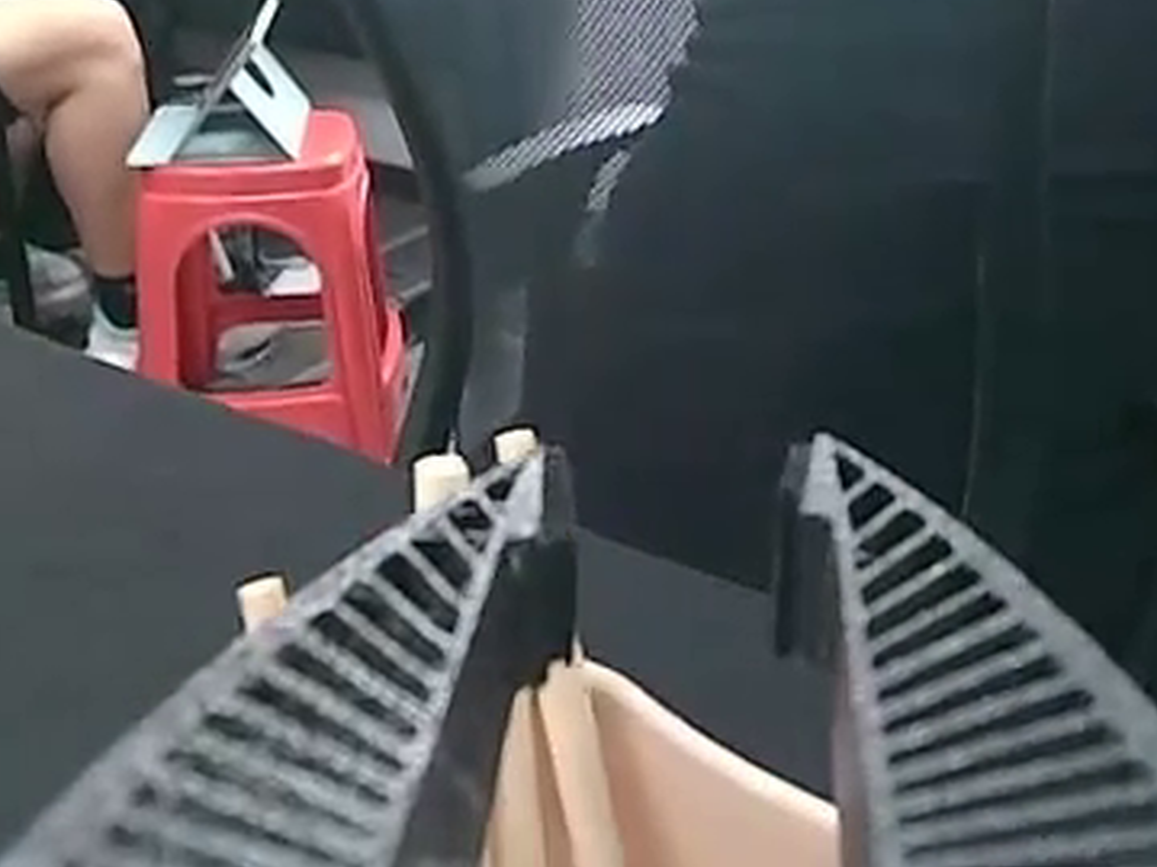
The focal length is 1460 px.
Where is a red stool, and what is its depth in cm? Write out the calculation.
Position in the image: (313, 200)
Edges: (139, 284), (384, 284)
Size in pixels = 384 − 139 = 245 px
True size ≈ 25.9 cm
Distance = focal length × true size ÷ size in pixels = 1460 × 25.9 ÷ 245 = 154.3 cm
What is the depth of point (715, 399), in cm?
70.6
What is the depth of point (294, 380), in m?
1.791
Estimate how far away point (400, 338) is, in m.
1.714
